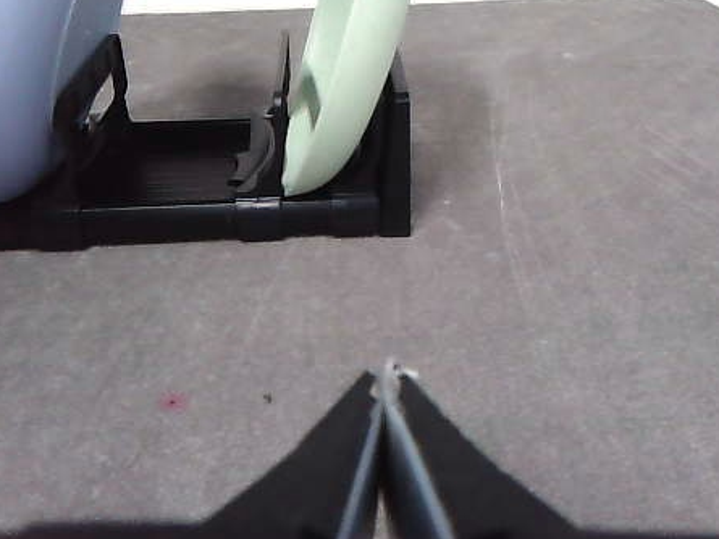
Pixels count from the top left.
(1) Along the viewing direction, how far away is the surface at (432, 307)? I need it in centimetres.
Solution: Maybe 33.3 centimetres.
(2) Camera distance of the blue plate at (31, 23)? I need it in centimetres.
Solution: 29.9 centimetres, roughly.
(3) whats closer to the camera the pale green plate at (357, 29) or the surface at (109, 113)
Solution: The pale green plate at (357, 29) is nearer the lens.
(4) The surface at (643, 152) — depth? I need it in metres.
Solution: About 0.449 metres.
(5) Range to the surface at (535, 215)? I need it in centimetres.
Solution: Close to 39.4 centimetres.
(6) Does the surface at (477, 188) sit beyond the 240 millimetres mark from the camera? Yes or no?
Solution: Yes
